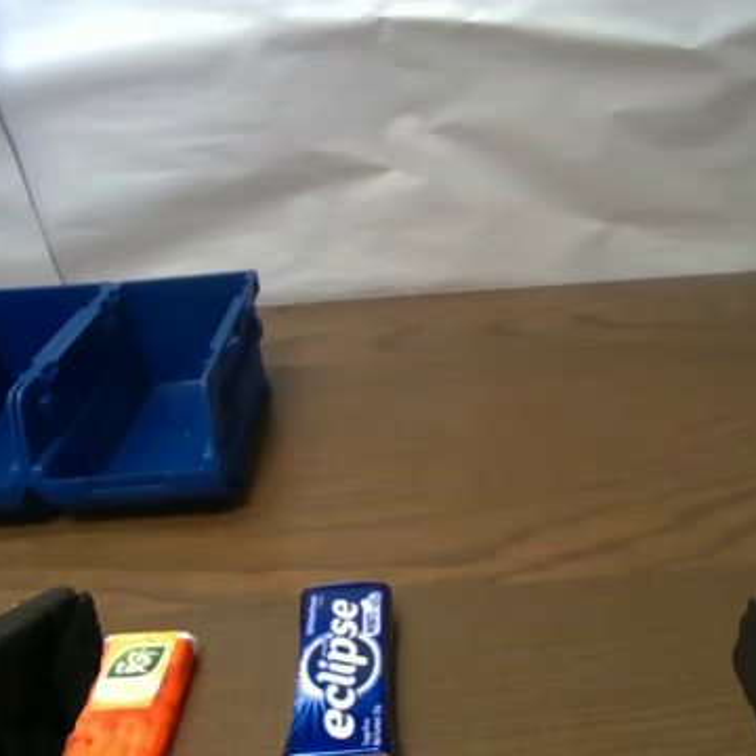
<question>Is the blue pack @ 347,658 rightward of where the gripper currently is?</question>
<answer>No</answer>
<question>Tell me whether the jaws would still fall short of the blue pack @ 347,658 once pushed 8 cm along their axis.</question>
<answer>Yes</answer>
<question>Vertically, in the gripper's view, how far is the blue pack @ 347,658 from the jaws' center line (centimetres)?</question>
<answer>Down by 14.5 cm</answer>
